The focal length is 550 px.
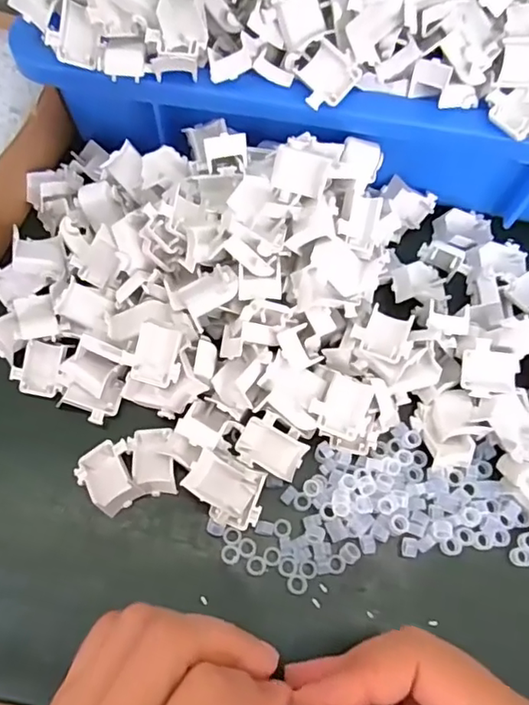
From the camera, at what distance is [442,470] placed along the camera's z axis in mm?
287

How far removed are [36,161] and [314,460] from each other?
9.58 inches

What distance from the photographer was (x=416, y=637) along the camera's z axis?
19.5 centimetres

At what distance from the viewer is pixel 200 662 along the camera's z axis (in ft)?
0.567

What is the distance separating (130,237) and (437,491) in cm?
20.5

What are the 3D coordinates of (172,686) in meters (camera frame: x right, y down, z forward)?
(-0.029, 0.104, 0.168)

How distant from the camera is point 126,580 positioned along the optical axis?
255 mm

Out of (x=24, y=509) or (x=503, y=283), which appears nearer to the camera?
(x=24, y=509)

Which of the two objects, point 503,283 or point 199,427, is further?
point 503,283

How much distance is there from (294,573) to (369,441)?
0.075 metres

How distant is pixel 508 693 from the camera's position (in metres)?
0.184

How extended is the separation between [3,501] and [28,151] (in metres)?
0.202

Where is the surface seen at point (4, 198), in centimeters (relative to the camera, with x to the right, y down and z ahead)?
(-15.0, -8.9, 30.7)

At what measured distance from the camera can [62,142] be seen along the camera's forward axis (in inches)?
13.70

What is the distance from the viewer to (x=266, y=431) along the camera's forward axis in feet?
0.927

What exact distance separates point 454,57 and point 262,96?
3.57 inches

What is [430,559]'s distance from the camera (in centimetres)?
27.2

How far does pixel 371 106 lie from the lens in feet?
0.953

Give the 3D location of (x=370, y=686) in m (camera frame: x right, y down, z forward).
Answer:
(0.036, 0.113, 0.187)

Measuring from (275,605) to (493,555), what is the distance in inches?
4.32

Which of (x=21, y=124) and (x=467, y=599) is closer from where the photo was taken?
(x=467, y=599)
